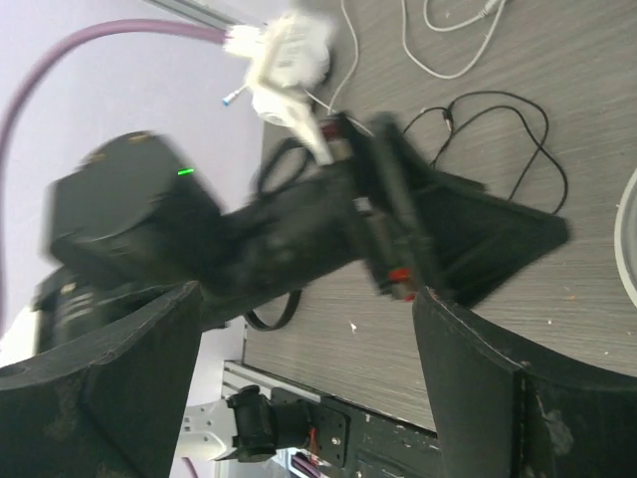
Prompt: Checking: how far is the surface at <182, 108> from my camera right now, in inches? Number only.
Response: 35.0

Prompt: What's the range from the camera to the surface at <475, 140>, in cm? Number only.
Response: 47.3

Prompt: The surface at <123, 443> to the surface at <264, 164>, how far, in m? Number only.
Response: 0.836

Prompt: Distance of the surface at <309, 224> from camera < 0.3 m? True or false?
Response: True

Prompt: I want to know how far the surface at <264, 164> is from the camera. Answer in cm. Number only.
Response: 89.8

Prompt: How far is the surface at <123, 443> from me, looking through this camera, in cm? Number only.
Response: 8.8

